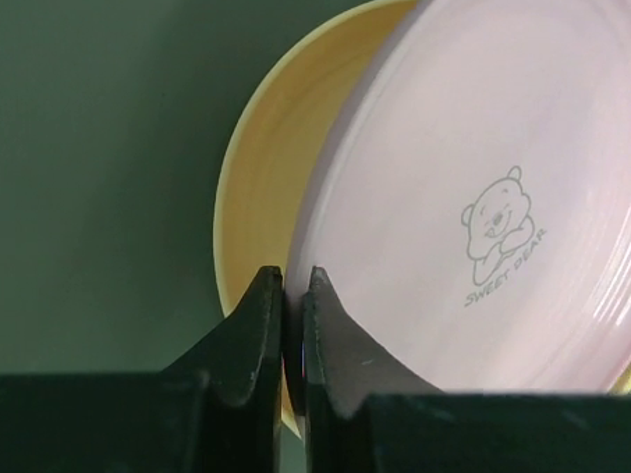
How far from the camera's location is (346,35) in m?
0.207

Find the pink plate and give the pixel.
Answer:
(520, 155)

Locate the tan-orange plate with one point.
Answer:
[270,142]

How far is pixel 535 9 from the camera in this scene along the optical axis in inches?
6.06

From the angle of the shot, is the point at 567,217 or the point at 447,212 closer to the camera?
the point at 447,212

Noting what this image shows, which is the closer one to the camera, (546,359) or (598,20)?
(598,20)

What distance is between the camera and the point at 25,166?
0.640ft

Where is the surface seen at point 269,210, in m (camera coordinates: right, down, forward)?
(-0.018, -0.010, 0.212)

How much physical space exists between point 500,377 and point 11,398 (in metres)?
0.209

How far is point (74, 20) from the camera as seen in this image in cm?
20.1

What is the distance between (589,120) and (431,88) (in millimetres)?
77

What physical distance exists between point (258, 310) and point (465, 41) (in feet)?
0.309

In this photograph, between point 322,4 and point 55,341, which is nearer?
point 55,341

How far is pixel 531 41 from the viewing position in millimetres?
160

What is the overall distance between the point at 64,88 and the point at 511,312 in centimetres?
19.1

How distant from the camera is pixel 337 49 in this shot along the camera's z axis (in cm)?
20.9

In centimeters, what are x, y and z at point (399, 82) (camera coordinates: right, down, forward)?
(2.2, -4.0, 14.1)

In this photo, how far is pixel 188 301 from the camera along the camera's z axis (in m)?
0.210

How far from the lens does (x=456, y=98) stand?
0.156m
